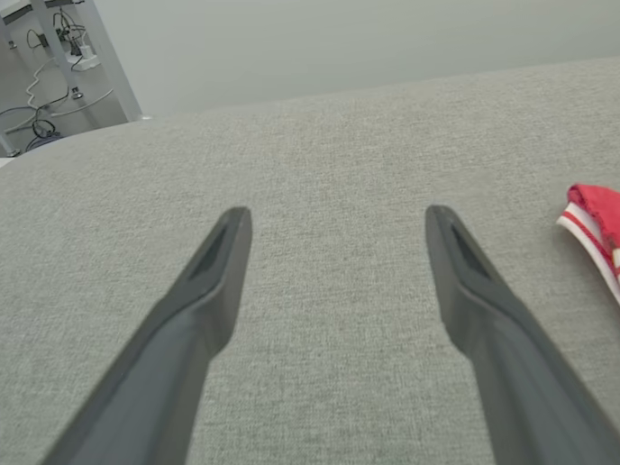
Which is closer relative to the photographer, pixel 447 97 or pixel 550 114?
pixel 550 114

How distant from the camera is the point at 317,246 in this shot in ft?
0.77

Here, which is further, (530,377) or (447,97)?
(447,97)

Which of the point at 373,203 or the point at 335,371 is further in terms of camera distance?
the point at 373,203

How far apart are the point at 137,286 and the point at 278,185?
0.10 metres

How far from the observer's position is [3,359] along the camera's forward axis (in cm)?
22.5

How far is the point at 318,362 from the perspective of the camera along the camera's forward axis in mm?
189

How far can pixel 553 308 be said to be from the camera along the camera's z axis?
185 mm

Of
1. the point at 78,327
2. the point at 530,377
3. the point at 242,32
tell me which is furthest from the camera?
the point at 242,32

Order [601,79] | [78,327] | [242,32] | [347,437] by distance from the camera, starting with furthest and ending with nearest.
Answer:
1. [242,32]
2. [601,79]
3. [78,327]
4. [347,437]

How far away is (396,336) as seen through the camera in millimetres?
190

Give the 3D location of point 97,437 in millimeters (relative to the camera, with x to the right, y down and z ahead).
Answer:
(-27, 26, 59)

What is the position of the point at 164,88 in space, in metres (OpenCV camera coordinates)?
(-0.222, -0.220, 0.656)

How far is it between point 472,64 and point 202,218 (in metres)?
0.49

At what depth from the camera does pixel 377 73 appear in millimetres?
611

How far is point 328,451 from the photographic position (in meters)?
0.17

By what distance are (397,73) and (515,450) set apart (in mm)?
612

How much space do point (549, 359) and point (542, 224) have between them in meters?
0.17

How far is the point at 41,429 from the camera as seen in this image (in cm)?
19.4

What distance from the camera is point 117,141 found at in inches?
15.44

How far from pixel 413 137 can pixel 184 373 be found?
25.7 centimetres

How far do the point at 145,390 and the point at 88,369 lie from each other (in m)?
0.17

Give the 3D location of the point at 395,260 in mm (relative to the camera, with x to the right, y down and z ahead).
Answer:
(42, 14, 218)
